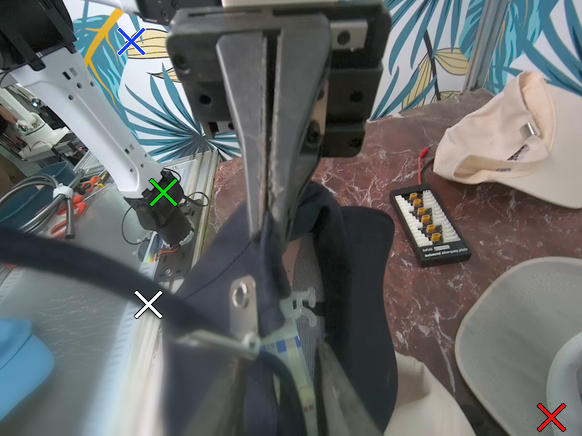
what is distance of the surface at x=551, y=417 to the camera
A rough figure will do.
246 mm

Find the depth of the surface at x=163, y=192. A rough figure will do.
419 mm

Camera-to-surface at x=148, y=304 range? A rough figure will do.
63 mm

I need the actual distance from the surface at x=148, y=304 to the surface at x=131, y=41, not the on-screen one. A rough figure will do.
698 mm

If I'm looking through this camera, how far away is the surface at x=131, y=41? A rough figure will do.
535 mm

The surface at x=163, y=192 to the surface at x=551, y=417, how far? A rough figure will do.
545 mm

